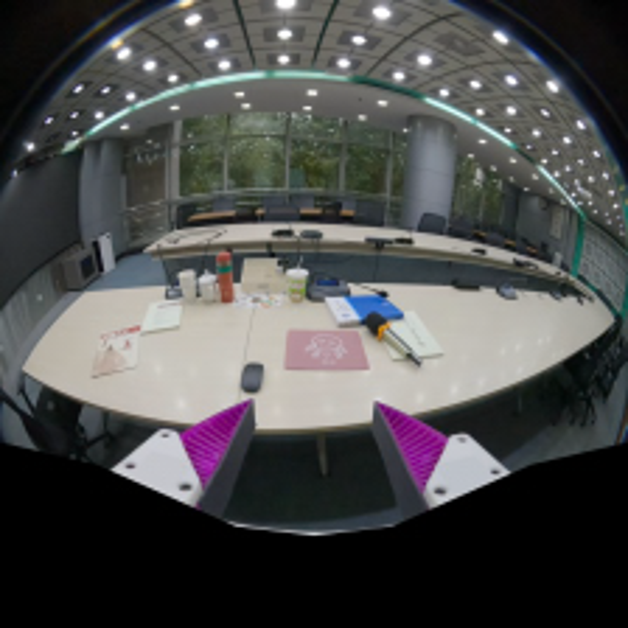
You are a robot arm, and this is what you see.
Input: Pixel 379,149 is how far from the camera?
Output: 4.96 m.
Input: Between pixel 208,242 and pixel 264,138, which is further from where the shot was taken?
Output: Pixel 264,138.
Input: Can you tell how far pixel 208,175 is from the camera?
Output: 4.57 m.
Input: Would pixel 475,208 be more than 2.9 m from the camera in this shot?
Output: Yes.
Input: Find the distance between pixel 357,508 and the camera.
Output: 0.90 m.
